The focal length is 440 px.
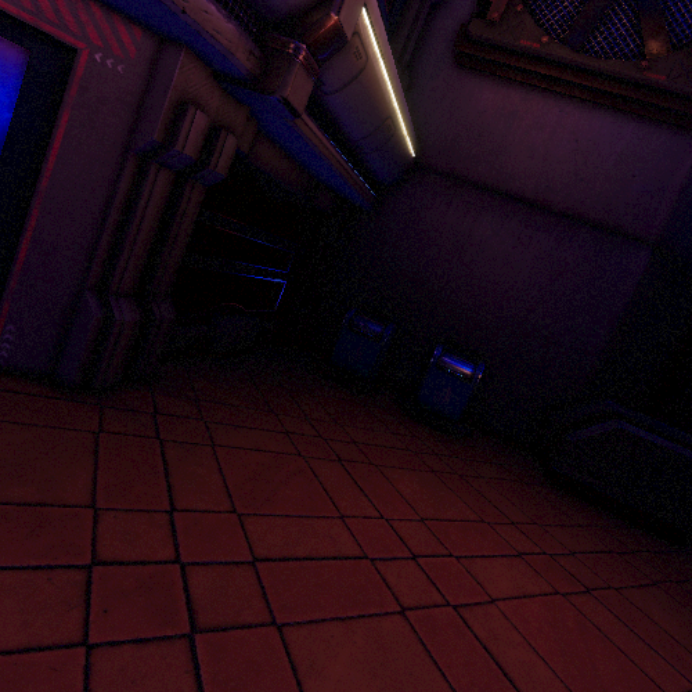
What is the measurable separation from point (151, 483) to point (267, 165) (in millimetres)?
4230

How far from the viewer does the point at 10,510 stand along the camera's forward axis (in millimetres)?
2441

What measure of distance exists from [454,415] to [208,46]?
602 cm

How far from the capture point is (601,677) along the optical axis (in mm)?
3035

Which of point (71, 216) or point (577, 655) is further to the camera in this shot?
point (71, 216)

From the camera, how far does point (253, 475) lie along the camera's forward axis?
3.70m

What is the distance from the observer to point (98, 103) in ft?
10.9

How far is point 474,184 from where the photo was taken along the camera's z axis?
8006 mm

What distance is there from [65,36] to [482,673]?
5.00 metres

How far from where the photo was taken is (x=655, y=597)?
4460 millimetres

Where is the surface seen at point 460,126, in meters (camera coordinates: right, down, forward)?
(2.12, -4.07, 7.92)

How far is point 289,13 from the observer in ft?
11.0

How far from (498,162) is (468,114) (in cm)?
107

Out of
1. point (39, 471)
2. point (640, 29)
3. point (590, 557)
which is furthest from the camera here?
point (640, 29)

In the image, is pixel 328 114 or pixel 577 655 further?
pixel 328 114

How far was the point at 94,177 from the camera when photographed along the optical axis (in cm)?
347

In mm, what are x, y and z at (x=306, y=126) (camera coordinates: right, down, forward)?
(-419, -2372, 4633)

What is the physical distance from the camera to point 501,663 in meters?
2.80

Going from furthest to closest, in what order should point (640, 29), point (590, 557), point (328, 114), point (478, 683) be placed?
point (640, 29) > point (328, 114) > point (590, 557) > point (478, 683)

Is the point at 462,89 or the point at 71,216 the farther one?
the point at 462,89

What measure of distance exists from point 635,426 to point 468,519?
3413 millimetres

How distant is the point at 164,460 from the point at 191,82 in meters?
3.00

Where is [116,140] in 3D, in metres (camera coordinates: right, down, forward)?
(-1.81, -1.64, 3.44)
